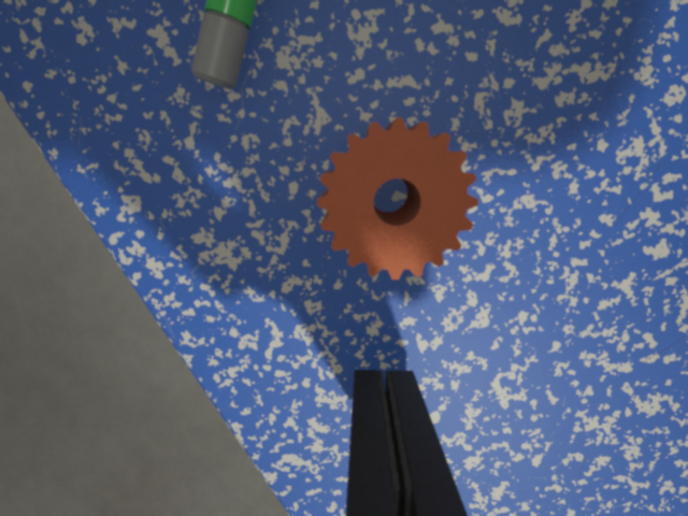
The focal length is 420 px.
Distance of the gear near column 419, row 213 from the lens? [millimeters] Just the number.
84
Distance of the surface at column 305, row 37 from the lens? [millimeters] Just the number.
98
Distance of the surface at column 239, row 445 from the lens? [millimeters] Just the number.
1175
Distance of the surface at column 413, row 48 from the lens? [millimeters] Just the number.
98
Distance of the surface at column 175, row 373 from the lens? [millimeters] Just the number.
1127
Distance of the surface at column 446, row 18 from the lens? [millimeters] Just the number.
96
